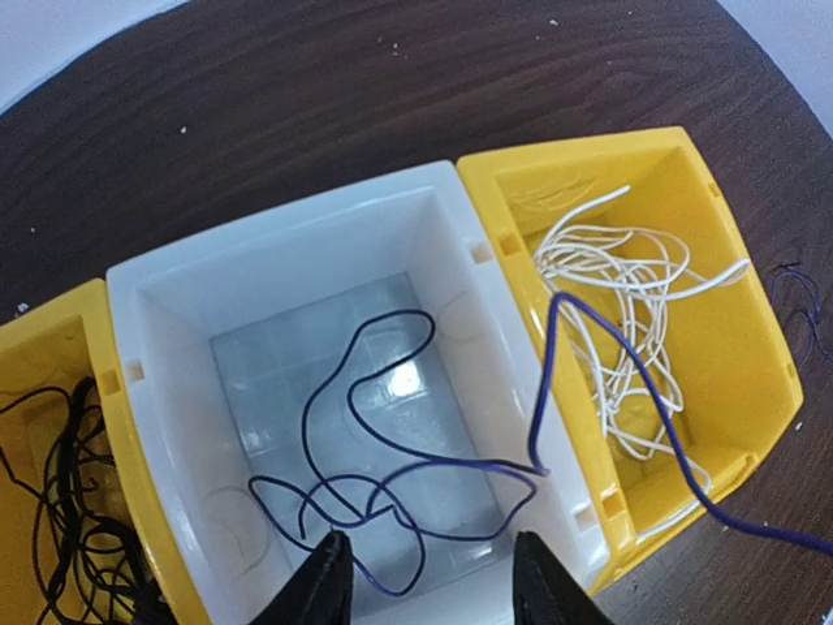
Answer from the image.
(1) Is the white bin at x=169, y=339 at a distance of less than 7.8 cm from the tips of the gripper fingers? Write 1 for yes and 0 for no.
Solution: 0
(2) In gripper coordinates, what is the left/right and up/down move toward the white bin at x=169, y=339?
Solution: 8.9 cm to the left, 2.8 cm up
